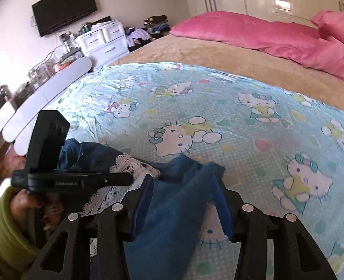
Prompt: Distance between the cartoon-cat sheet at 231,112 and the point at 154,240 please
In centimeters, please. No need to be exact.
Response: approximately 27 cm

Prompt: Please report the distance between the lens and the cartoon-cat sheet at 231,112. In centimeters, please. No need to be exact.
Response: approximately 30 cm

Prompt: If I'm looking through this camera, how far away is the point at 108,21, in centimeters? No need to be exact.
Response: approximately 124 cm

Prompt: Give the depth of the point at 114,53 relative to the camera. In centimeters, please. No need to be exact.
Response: approximately 147 cm

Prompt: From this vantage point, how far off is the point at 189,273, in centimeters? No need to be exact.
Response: approximately 13 cm

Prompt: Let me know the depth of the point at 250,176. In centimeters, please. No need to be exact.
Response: approximately 20 cm

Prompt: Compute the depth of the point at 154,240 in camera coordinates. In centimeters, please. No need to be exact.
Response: approximately 15 cm

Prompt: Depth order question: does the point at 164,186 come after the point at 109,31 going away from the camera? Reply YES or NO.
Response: NO

